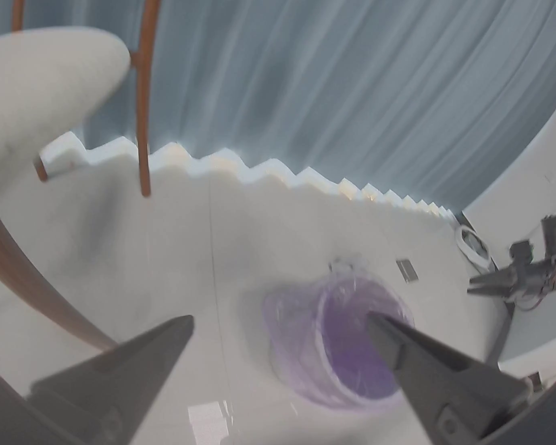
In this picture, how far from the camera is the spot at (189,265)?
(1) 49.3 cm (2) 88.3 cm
(1)
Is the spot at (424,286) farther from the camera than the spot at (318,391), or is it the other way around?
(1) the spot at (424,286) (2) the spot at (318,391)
(1)
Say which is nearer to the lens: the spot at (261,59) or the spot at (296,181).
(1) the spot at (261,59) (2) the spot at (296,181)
(1)
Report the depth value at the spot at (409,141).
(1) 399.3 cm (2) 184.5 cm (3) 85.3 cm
(3)
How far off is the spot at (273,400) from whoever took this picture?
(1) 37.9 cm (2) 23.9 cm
(1)
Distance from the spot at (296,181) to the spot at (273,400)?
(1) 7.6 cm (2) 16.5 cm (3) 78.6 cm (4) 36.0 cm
(3)
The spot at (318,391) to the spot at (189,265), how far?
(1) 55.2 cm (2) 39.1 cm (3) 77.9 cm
(2)
